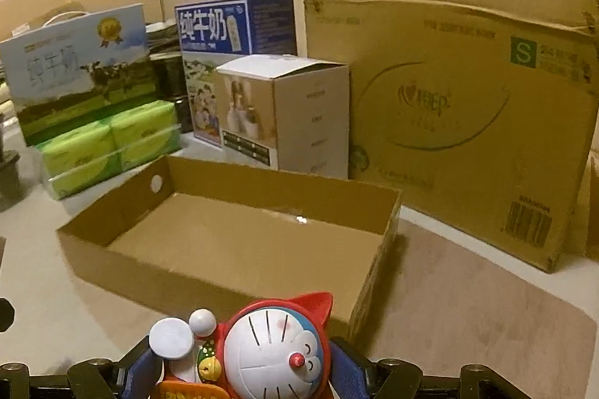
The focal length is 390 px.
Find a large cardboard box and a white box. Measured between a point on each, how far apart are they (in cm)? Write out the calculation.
Large cardboard box: pixel (465, 19), depth ≈ 30.8 cm
White box: pixel (284, 108), depth ≈ 43.7 cm
Difference across the image ≈ 20.3 cm
Depth difference = 43.7 − 30.8 = 12.9 cm
Total distance = √(difference across the image² + depth difference²) = √(20.3² + 12.9²) = 24.1 cm
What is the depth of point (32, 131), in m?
0.595
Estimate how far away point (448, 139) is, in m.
0.403
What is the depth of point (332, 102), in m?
0.477
